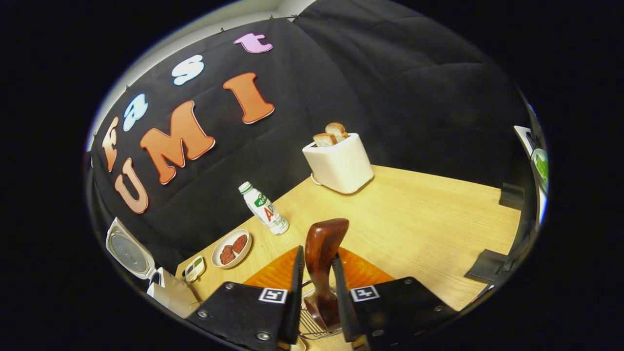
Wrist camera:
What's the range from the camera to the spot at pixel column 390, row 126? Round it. Estimated at 0.68 meters.
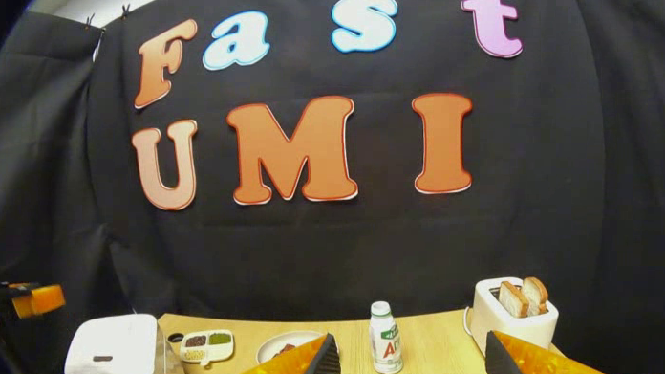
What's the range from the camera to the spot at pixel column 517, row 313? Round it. Estimated at 0.41 meters.
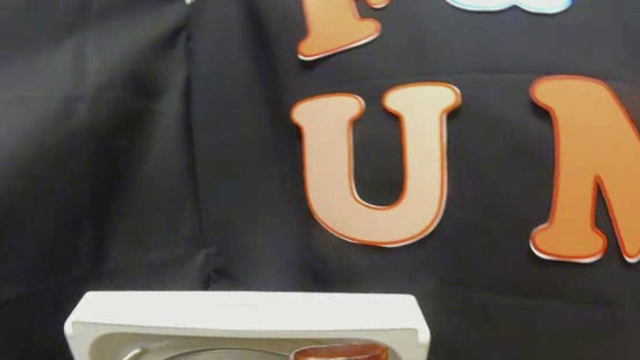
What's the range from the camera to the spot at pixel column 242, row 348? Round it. Estimated at 0.16 meters.
